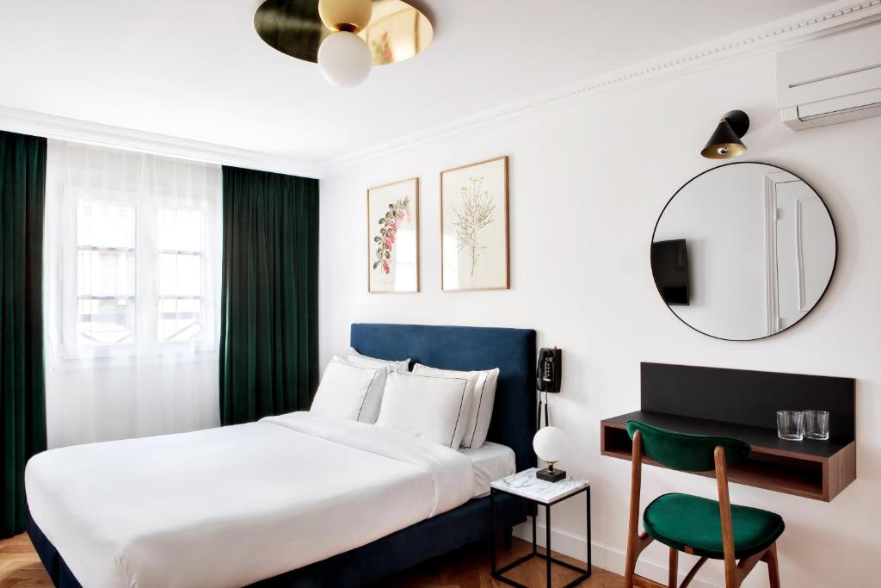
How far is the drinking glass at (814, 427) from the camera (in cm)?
225.6
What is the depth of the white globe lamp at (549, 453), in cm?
283.4
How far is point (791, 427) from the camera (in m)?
2.264
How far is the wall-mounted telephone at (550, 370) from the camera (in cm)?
318.8
